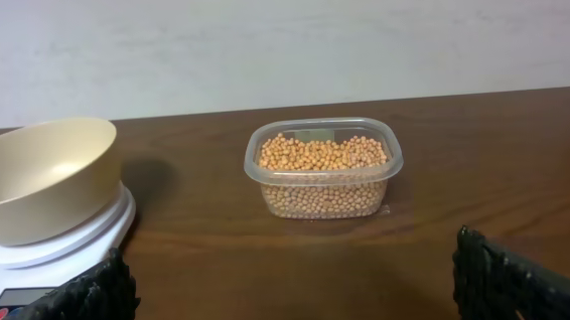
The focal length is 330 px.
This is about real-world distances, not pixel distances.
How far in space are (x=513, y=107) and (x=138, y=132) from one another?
25.31 inches

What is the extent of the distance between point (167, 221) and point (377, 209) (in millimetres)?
234

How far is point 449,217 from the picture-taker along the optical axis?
34.0 centimetres

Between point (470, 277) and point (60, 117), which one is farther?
point (60, 117)

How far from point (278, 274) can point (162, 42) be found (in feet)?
1.463

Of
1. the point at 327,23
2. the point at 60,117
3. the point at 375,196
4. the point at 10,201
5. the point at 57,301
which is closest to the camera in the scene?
the point at 57,301

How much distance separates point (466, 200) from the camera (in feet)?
1.182

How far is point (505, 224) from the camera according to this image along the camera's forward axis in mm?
326

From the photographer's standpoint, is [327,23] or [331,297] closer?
[331,297]

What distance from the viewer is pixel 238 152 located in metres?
0.491

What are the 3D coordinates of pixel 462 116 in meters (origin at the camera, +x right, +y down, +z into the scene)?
(0.288, -0.071, 0.529)

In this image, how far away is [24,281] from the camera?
11.27 inches

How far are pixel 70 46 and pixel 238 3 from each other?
0.305m

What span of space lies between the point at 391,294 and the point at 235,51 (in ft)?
1.472

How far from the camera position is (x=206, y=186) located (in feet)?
1.386

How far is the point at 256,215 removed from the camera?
36.9cm

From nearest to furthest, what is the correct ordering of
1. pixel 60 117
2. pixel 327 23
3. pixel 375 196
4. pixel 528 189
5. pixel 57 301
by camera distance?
pixel 57 301
pixel 375 196
pixel 528 189
pixel 327 23
pixel 60 117

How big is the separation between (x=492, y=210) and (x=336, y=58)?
0.342 m

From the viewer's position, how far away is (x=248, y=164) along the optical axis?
1.074 feet

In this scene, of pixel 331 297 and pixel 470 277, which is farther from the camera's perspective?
pixel 331 297

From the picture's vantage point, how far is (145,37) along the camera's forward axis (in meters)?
0.549

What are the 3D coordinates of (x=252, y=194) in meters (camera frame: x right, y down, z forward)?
(-0.040, 0.043, 0.402)

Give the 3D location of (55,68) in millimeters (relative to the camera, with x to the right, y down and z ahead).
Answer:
(-414, -165, 579)
